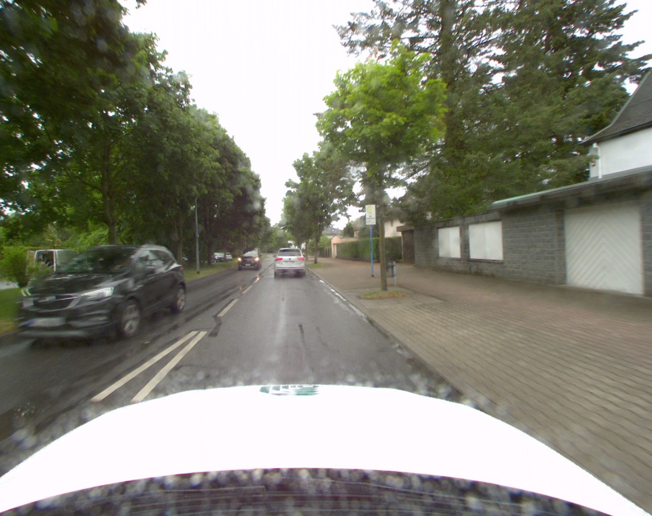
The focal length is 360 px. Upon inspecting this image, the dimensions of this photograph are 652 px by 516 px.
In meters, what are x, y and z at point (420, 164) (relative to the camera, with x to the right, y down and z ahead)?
(5.90, -5.95, 23.97)

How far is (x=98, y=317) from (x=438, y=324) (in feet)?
19.9

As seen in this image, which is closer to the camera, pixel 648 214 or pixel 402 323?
pixel 402 323

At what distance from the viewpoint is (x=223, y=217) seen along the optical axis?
35862 millimetres

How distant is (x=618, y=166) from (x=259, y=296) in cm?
1513

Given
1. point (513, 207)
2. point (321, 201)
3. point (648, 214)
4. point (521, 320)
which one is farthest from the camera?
point (321, 201)

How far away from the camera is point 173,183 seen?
61.0 ft

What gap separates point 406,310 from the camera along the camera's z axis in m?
8.52

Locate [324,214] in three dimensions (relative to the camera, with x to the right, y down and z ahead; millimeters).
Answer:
(-302, -3896, 33231)

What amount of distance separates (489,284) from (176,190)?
16915mm

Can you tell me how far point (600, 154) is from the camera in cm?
1631

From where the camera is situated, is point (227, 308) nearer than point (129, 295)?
No

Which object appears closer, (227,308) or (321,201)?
(227,308)

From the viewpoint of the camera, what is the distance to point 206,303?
1003 centimetres

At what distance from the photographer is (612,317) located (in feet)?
21.9

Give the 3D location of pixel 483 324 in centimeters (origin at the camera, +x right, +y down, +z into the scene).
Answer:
(271, 114, 678)

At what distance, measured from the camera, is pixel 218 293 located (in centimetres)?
1227

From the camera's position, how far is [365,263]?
2843 centimetres

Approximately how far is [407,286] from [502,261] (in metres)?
3.42

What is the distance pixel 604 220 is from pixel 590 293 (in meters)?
1.88

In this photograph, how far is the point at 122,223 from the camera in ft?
63.5

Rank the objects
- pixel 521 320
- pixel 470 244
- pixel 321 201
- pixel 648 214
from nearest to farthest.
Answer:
1. pixel 521 320
2. pixel 648 214
3. pixel 470 244
4. pixel 321 201

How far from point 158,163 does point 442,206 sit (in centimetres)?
1291
